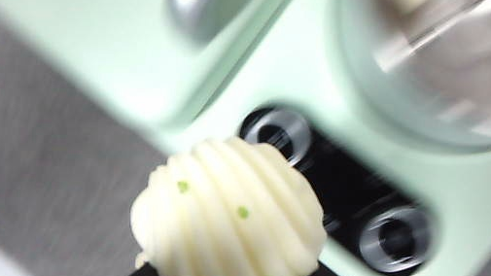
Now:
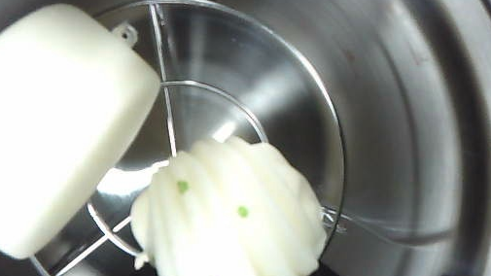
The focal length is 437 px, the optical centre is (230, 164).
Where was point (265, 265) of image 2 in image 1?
moved
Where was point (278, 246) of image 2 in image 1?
moved
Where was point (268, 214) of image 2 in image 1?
moved
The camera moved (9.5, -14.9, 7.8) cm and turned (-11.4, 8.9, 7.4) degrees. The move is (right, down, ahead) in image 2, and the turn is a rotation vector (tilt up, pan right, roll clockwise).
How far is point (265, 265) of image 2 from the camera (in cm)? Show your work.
In image 1: it moved, so can't triangulate
Depth ≈ 10.1 cm
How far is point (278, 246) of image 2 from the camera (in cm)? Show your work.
In image 1: it moved, so can't triangulate
Depth ≈ 10.2 cm
